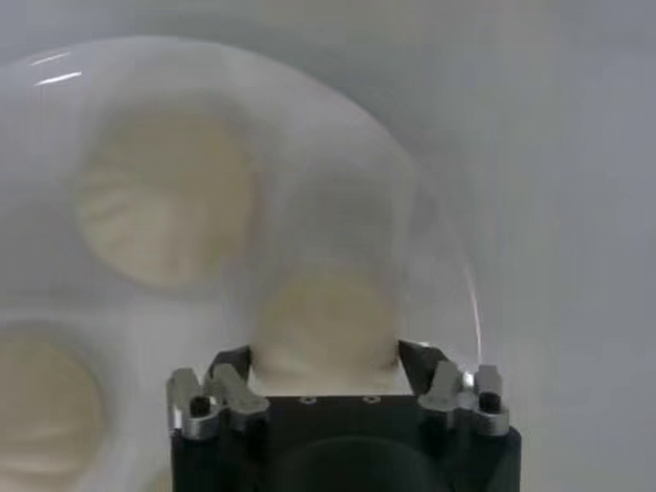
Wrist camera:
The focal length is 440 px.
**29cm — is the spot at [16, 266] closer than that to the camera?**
yes

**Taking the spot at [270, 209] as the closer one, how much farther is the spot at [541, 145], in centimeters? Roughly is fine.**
5cm

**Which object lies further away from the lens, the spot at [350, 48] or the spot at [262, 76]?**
the spot at [350, 48]

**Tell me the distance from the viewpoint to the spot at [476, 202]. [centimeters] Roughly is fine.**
27cm

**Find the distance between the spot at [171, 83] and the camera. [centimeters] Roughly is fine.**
20cm

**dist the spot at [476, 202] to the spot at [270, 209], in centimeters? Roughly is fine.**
12cm

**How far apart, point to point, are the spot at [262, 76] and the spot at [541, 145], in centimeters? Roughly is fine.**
18cm

